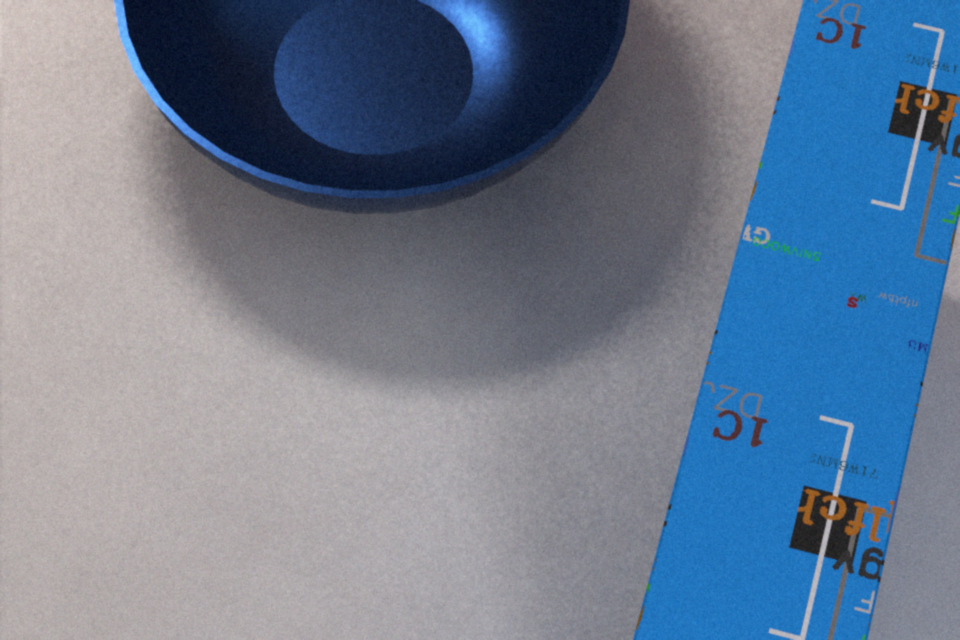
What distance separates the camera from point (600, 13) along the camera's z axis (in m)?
0.952

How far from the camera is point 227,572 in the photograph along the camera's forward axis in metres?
0.881

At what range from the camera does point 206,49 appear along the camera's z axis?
971 mm

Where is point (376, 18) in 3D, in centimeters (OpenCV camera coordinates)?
(-3.9, -11.5, 99.4)

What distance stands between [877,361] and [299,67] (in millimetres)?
343

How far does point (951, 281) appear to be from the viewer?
0.947 meters

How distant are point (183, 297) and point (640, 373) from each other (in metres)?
0.165

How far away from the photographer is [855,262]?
72.1cm

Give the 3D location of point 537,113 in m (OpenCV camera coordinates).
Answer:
(0.021, -0.076, 0.956)

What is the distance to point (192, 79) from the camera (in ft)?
3.140

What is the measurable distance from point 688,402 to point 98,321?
211 millimetres

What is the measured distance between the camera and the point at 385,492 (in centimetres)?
89.7

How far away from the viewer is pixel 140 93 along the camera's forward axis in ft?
3.208

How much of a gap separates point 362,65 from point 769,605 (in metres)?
0.375

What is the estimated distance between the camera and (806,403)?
2.292ft

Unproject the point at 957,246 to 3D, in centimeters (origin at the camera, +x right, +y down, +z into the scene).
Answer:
(17.5, -2.7, 95.5)

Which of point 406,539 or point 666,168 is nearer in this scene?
point 406,539

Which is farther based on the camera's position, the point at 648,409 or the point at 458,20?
the point at 458,20
